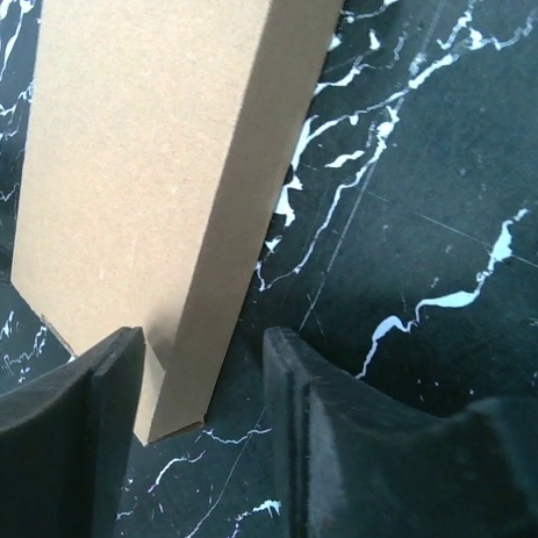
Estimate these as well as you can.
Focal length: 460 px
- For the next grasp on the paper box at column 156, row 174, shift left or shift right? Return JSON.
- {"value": "left"}
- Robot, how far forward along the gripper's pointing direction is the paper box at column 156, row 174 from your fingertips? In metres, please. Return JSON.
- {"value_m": 0.038}
